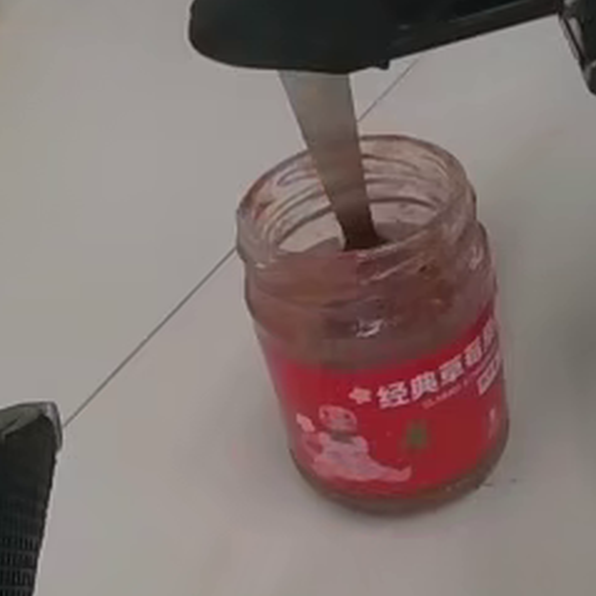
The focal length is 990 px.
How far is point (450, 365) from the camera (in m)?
0.214
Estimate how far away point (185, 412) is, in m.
0.291
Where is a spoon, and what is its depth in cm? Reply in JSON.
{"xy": [332, 150], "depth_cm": 20.8}
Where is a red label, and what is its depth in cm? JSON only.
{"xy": [375, 365], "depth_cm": 21.0}
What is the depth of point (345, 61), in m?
0.182
